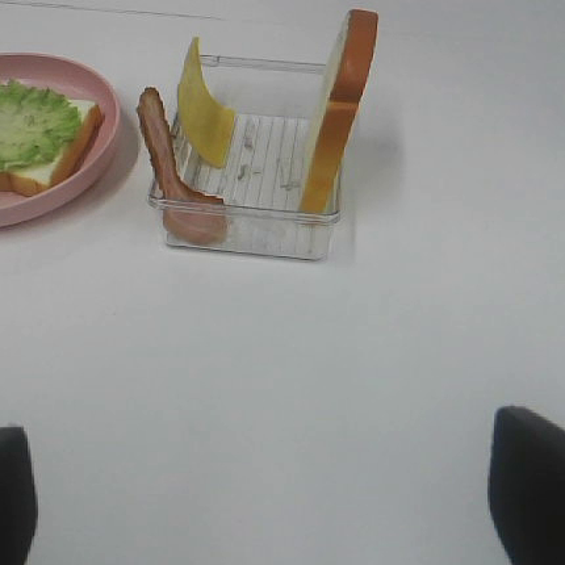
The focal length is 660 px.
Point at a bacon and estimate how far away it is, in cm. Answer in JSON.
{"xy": [168, 171], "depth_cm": 45.5}
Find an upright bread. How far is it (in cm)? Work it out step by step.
Location: (338, 113)
Endpoints: (320, 107), (354, 116)
Size in pixels = √((354 - 320)² + (116 - 107)²) = 35 px
Real size ≈ 2.3 cm
Depth = focal length · real size / size in pixels = 660 · 2.3 / 35 = 43.4 cm
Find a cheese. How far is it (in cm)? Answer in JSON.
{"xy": [203, 113], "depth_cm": 54.3}
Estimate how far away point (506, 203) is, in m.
0.519
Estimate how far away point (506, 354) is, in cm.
42.8
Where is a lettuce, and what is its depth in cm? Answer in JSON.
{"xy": [3, 125], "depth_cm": 52.7}
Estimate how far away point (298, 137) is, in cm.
57.1
